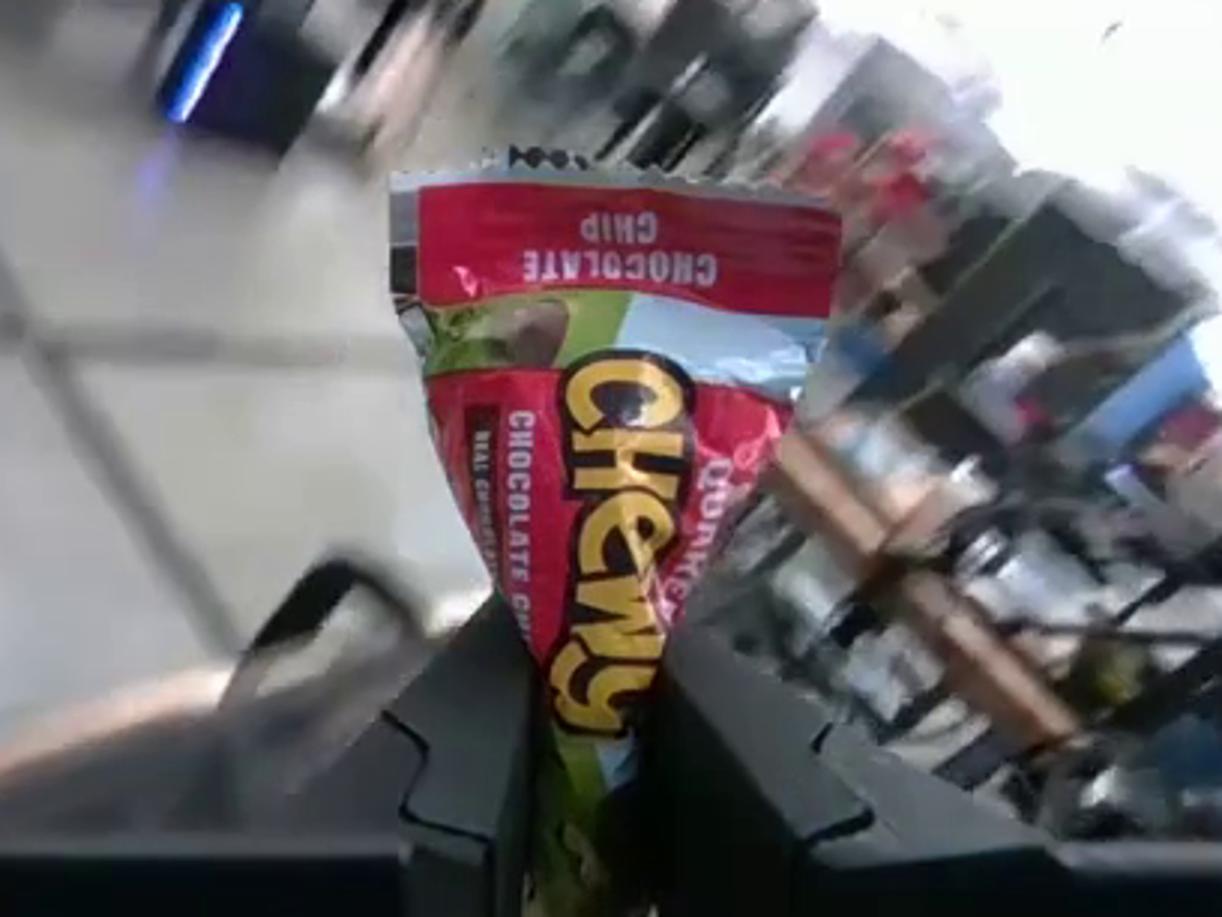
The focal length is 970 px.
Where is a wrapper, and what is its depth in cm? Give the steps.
Location: (624, 292)
Endpoints: (533, 901), (622, 176)
Size in the image = √((622 - 533)² + (901 - 176)²) = 730 px
True size ≈ 6.8 cm
Distance from the camera = focal length · true size / size in the image = 970 · 6.8 / 730 = 9.0 cm
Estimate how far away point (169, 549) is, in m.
1.723
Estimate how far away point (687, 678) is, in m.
0.082
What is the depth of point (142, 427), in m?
1.915
